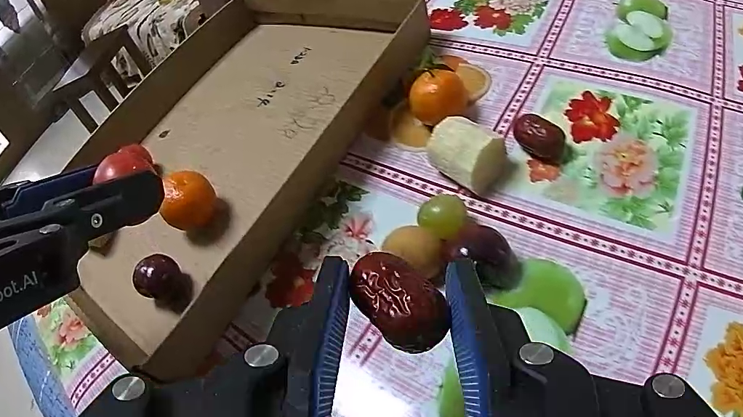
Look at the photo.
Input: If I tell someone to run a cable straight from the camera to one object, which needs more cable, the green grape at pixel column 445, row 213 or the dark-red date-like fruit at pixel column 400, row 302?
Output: the green grape
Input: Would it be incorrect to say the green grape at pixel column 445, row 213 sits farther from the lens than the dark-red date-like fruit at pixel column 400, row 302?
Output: no
